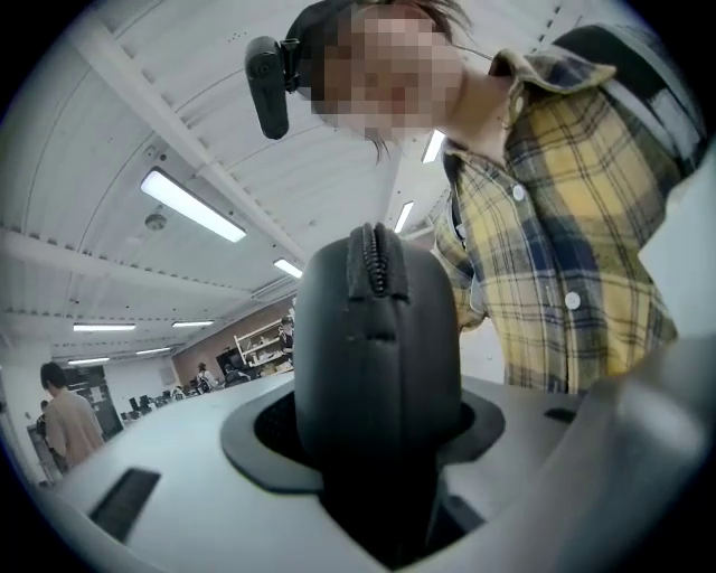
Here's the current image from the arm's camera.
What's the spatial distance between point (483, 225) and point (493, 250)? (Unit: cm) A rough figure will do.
4 centimeters

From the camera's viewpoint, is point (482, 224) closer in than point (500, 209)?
No

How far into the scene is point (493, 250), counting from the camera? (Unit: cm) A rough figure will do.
19 centimeters

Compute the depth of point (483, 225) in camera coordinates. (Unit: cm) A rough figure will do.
20 centimeters

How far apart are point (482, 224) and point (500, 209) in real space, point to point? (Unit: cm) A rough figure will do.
4 centimeters

